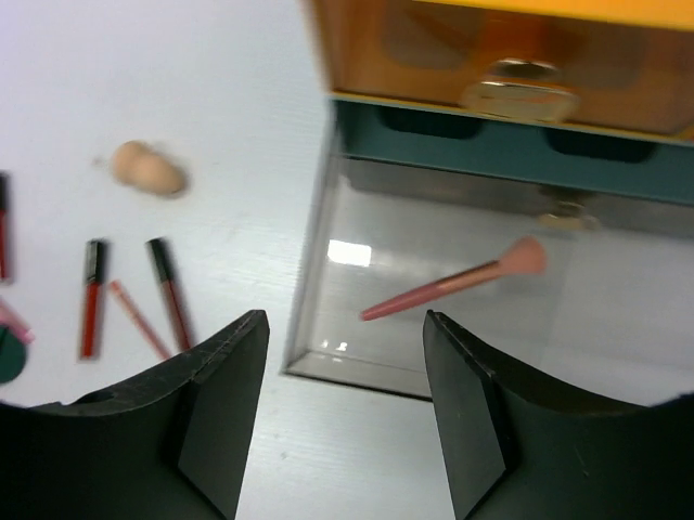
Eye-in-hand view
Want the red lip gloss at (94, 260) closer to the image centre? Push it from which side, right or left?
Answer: left
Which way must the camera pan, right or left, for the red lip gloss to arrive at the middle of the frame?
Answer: left
